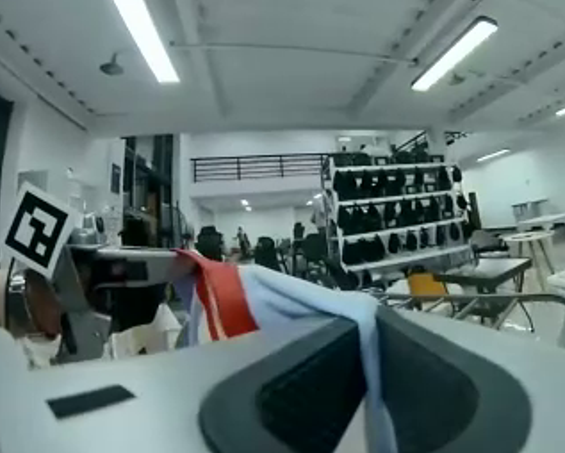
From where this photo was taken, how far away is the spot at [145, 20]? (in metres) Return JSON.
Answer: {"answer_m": 1.48}
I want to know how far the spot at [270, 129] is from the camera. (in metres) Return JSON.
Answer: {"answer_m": 3.84}
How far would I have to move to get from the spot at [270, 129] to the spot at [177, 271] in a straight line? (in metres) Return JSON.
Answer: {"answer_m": 3.85}
